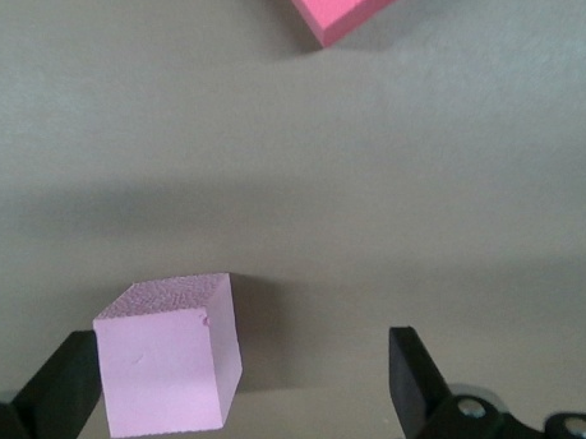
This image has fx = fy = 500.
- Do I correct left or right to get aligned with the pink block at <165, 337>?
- Left.
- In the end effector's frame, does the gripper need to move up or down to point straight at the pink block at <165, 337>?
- Down.
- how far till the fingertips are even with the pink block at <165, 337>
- 2.7 inches.
